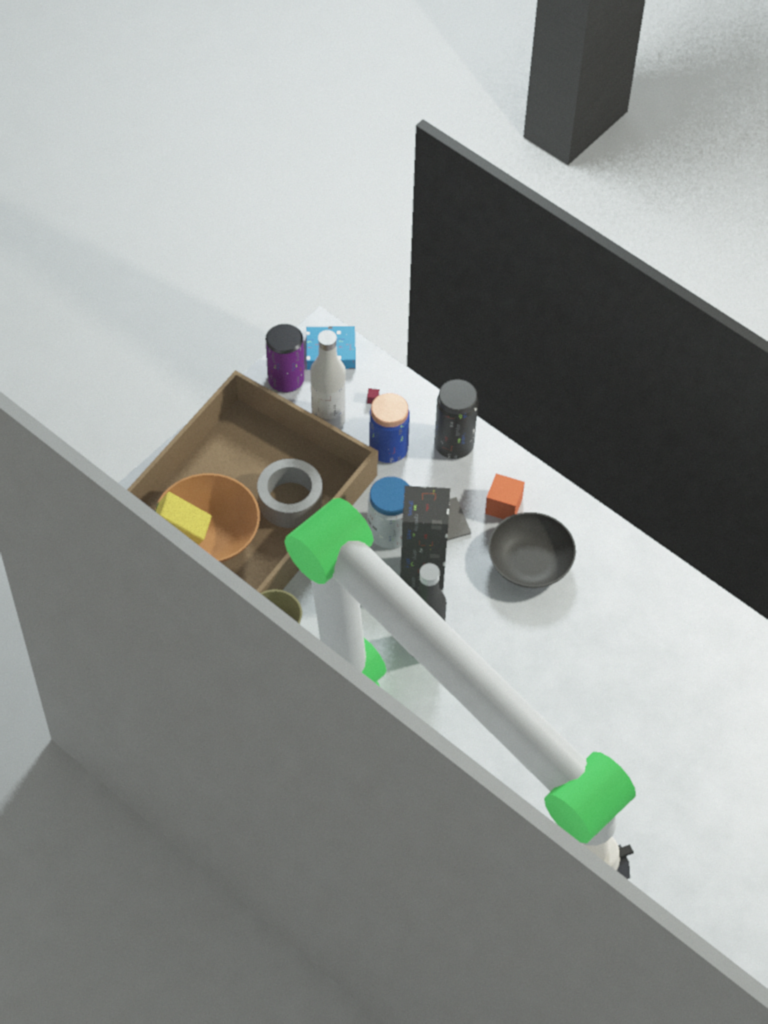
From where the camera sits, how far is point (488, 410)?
4.123 m

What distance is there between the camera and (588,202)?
4689 millimetres

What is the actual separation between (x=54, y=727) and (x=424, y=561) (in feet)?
3.053

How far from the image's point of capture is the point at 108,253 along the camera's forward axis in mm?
4587

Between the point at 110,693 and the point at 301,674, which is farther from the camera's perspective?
the point at 110,693

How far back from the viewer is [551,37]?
14.707 feet

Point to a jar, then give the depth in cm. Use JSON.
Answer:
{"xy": [389, 427], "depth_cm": 345.5}

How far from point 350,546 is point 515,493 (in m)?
0.632

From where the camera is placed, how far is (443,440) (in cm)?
350.9

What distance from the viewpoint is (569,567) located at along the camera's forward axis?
11.122ft

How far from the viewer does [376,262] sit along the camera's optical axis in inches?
180.48

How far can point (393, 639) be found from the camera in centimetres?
335.6

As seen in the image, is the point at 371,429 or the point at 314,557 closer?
the point at 314,557

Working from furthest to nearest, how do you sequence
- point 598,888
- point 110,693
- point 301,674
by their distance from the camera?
point 110,693 > point 301,674 > point 598,888

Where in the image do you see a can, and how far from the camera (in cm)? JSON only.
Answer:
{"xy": [285, 357], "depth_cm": 353.2}

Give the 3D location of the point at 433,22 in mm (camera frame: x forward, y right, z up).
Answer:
(4998, 121, 1194)

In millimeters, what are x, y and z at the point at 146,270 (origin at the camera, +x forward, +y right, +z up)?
(4562, -529, 538)

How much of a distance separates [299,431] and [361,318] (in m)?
0.980

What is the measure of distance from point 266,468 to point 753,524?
0.917 meters
